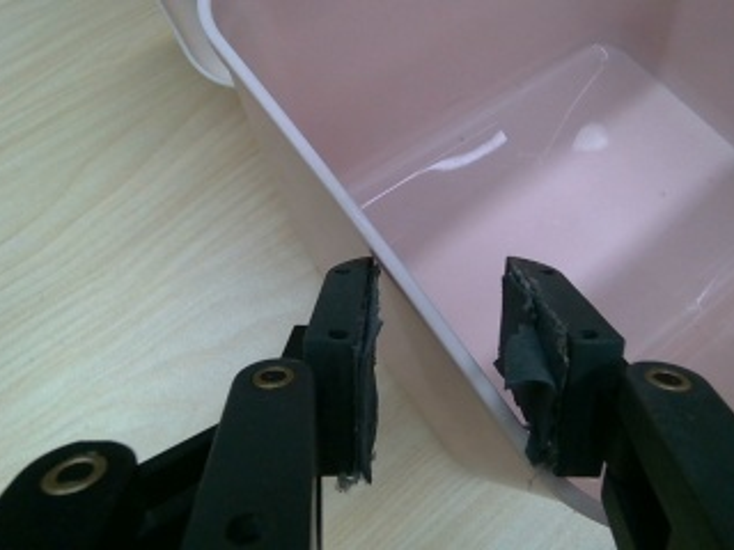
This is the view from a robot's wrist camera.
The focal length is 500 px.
| pixel (606, 509) range from camera (cm) | 7 |
| foreground pick, pixel (365, 496) vs pixel (583, 257) | pixel (365, 496) |
| point-to-point distance pixel (365, 496)–pixel (583, 257) (cm) | 14 |
| pixel (659, 101) z distance from camera (cm) | 26 |
| depth to pixel (682, 154) (cm) | 25 |
| sensor-to-pixel (691, 108) distance (cm) | 25 |
| Distance (pixel (682, 154), pixel (691, 108)) (cm) | 3 |
